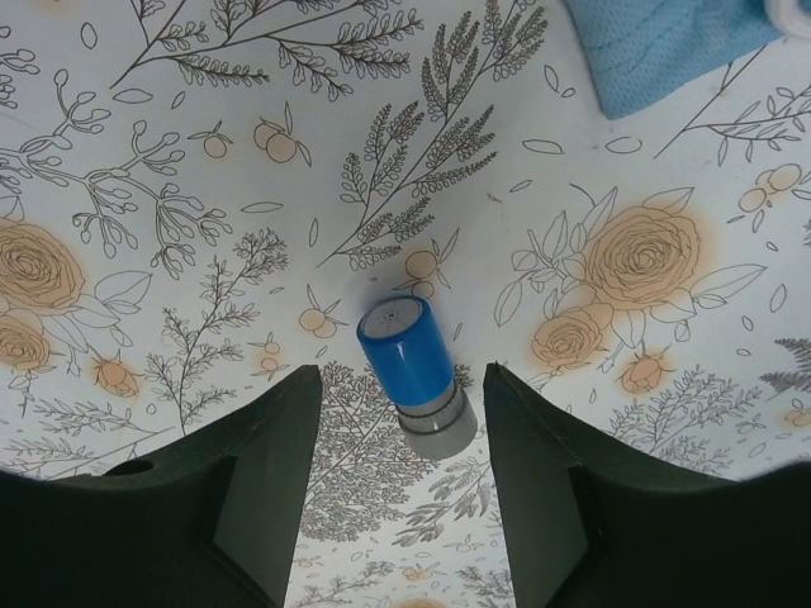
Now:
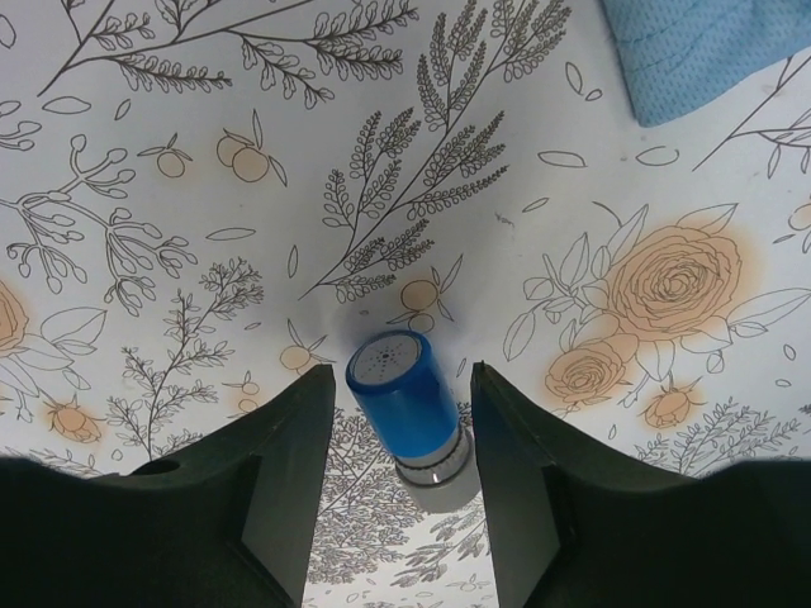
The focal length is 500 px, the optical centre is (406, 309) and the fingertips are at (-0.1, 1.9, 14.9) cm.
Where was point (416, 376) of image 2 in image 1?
[417, 333]
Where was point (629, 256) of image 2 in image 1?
[602, 232]
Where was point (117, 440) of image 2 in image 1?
[152, 394]
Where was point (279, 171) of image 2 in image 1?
[305, 154]
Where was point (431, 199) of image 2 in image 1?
[432, 180]
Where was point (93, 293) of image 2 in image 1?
[141, 258]
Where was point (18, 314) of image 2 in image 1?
[76, 276]
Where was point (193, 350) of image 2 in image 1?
[224, 311]
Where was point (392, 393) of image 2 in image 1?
[396, 345]
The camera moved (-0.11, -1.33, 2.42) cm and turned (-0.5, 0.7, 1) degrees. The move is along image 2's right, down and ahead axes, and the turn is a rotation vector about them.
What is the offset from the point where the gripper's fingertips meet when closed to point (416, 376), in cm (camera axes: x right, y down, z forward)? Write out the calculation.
In image 1: (417, 333)
Lens distortion: small
Corrected for the turn = (417, 333) rotated by (0.5, -0.7, -1) degrees = (411, 328)
Shift in y = 328 − 376 = -48 px
Pixels from centre = 328 − 309 = 19 px
Depth = (focal length × move down − pixels from centre × move ahead) ÷ shift = (500 × (-1.33) − 19 × 2.42) ÷ (-48) = (-665 − 45.98) ÷ (-48) = -710.98 ÷ (-48) = 14.8 cm
Right of the camera = (x − centre x) × depth ÷ focal length = (416 − 406) × 14.8 ÷ 500 = 0.3 cm
Down from the camera = (y − centre y) × depth ÷ focal length = (376 − 309) × 14.8 ÷ 500 = 2.0 cm
From the fingertips = (right, down, depth) − fingertips = (0.3, 2.0, 14.8) − (-0.1, 1.9, 14.9) = (0.4, 0.1, -0.1) cm
If I closed now, would that point be between the fingertips? yes
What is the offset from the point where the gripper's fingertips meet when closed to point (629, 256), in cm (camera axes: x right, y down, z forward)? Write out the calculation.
In image 1: (602, 232)
Lens distortion: small
Corrected for the turn = (602, 232) rotated by (0.5, -0.7, -1) degrees = (594, 225)
Shift in x = 594 − 629 = -35 px
Pixels from centre = 594 − 406 = 188 px
Depth = (focal length × move right − pixels from centre × move ahead) ÷ shift = (500 × (-0.11) − 188 × 2.42) ÷ (-35) = (-55 − 454.96) ÷ (-35) = -509.96 ÷ (-35) = 14.6 cm
Right of the camera = (x − centre x) × depth ÷ focal length = (629 − 406) × 14.6 ÷ 500 = 6.5 cm
Down from the camera = (y − centre y) × depth ÷ focal length = (256 − 309) × 14.6 ÷ 500 = -1.5 cm
From the fingertips = (right, down, depth) − fingertips = (6.5, -1.5, 14.6) − (-0.1, 1.9, 14.9) = (6.6, -3.4, -0.3) cm
If I closed now, would that point be between the fingertips? no
